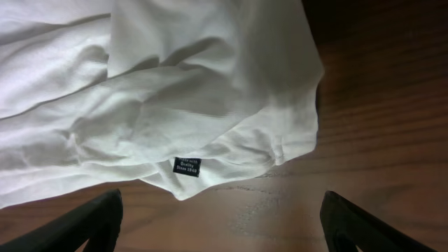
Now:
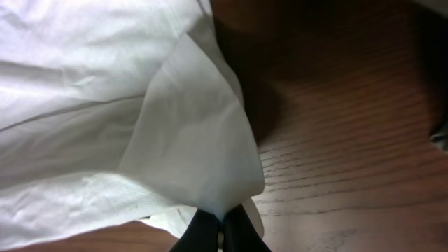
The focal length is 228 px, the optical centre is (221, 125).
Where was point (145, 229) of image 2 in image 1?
[149, 192]
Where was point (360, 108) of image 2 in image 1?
out of view
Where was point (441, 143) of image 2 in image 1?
out of view
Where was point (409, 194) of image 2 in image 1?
out of view
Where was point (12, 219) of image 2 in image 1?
out of view
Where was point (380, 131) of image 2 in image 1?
out of view
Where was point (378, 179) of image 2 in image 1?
out of view
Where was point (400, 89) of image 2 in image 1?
out of view
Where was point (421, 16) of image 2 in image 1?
out of view
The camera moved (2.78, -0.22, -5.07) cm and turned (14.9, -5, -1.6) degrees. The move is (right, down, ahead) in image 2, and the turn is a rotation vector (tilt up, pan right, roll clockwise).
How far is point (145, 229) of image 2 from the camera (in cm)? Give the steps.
Same point in image 1: (149, 192)
Lens distortion: small
Without the rotation = (149, 192) rotated by (-14.9, 5, 1.6) degrees = (160, 259)
Shift in y = 259 − 229 = 30 px
Pixels from centre = 259 − 125 = 134 px
Depth = (focal length × move down − pixels from centre × move ahead) ÷ shift = (228 × (-0.22) − 134 × (-5.07)) ÷ 30 = (-50.16 − (-679.38)) ÷ 30 = 629.22 ÷ 30 = 21.0 cm
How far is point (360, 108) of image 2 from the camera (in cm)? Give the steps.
Same point in image 1: out of view, so can't triangulate
Depth ≈ 14.3 cm
